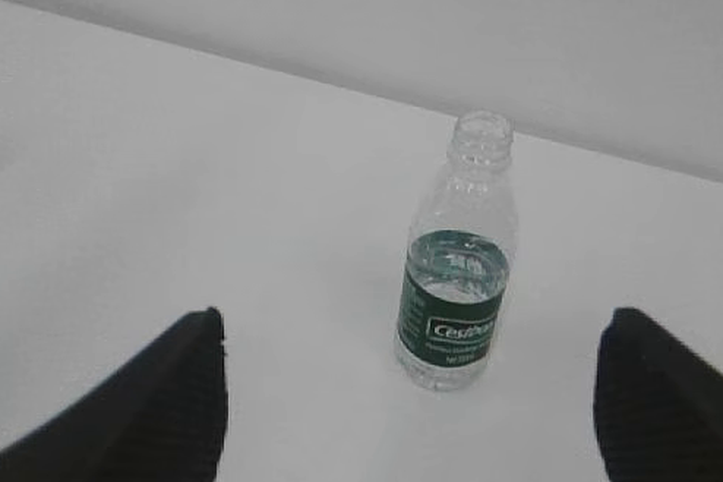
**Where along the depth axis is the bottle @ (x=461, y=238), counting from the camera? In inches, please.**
14.8in

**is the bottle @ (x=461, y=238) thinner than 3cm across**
No

